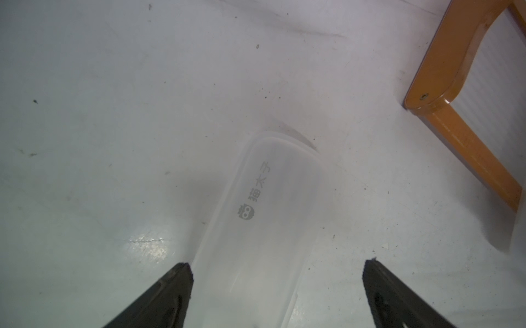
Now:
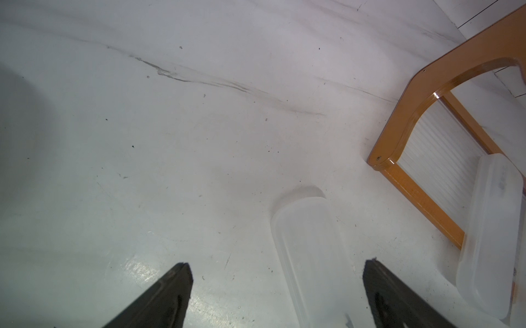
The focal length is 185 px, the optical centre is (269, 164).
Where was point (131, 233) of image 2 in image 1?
[63, 239]
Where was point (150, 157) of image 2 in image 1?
[72, 118]
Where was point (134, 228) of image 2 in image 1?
[67, 231]
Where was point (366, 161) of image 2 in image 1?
[402, 104]
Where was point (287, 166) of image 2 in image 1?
[294, 118]
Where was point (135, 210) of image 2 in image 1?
[62, 204]
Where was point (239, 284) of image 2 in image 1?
[239, 286]
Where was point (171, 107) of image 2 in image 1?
[94, 30]
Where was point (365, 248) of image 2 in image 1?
[400, 220]
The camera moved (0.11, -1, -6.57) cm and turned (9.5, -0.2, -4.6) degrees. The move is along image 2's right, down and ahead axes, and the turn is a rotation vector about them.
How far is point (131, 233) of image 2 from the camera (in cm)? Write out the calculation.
Same point in image 1: (63, 239)
Lens distortion: small
With the camera's turn undone = (63, 239) rotated by (-9.5, 0.2, 4.6) degrees = (41, 258)
Parallax in x = 41 - 131 = -90 px
Pixels from centre = 41 - 269 = -228 px
Depth = (focal length * move right - pixels from centre * move ahead) / parallax = (185 * 0.11 - (-228) * (-6.57)) / (-90) = (20.35 - 1497.96) / (-90) = -1477.61 / (-90) = 16.4 cm
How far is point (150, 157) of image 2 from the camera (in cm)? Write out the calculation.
Same point in image 1: (72, 118)
Lens distortion: small
With the camera's turn undone = (72, 118) rotated by (-9.5, 0.2, 4.6) degrees = (83, 135)
Parallax in x = 83 - 150 = -67 px
Pixels from centre = 83 - 269 = -186 px
Depth = (focal length * move right - pixels from centre * move ahead) / parallax = (185 * 0.11 - (-186) * (-6.57)) / (-67) = (20.35 - 1222.02) / (-67) = -1201.67 / (-67) = 17.9 cm
